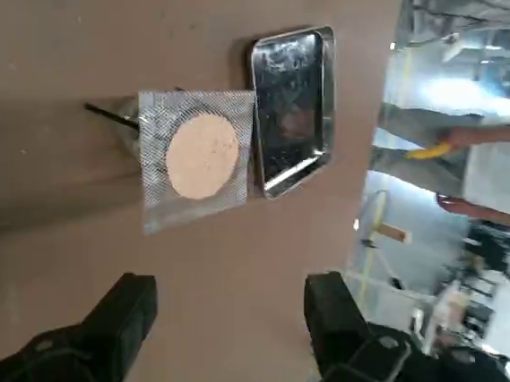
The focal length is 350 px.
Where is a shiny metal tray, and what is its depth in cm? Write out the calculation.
Location: (291, 63)
Edges: (291, 32), (299, 183)
Span in the image = sqrt((299 - 291)^2 + (183 - 32)^2) = 151 px
Physical span: about 26.6 cm
Distance = focal length * physical span / span in the image = 350 * 26.6 / 151 = 61.7 cm
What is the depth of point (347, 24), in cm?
64.8
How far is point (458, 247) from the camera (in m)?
6.05
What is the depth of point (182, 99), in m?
0.29
